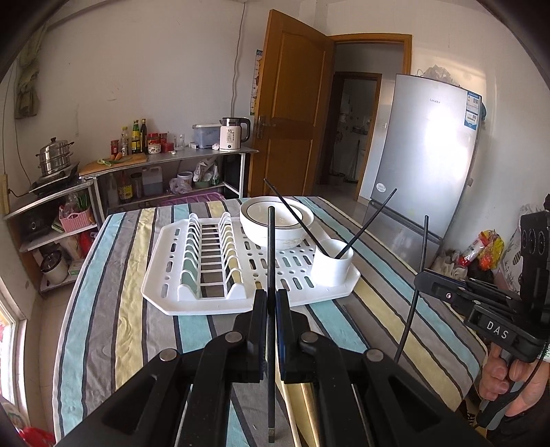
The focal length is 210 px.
[request] Camera-wise, the point at (402, 106) or the point at (194, 122), which is closer?
[reply] the point at (402, 106)
[request] what depth is the point at (223, 286) at
Give it in cm. Roughly is fine.
[reply] 35cm
[request] What's the distance to the point at (425, 210) from the camera position in cm? Roughly is fine.
[reply] 85cm
